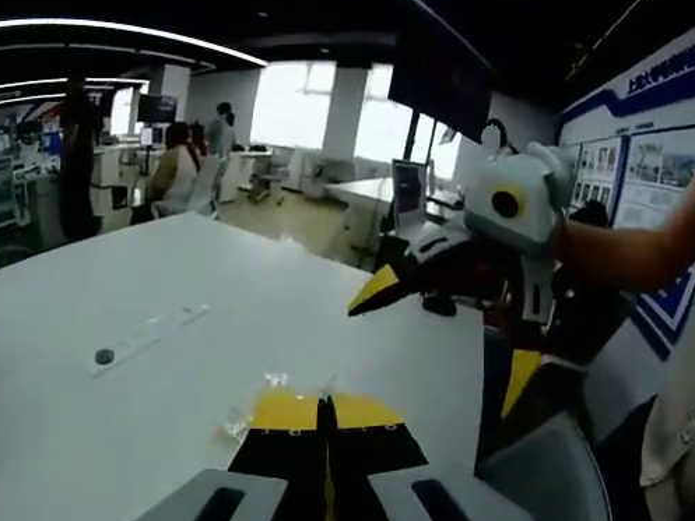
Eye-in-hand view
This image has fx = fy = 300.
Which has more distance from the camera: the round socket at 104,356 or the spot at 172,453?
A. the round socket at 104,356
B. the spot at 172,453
A

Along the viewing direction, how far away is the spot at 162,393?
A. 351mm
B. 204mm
A

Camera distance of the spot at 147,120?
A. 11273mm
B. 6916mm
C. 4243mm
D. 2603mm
D

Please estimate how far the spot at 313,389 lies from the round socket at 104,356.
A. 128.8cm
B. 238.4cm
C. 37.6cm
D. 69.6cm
C

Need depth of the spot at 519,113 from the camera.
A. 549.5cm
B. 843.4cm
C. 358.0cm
C

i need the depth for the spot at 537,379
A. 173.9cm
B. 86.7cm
B

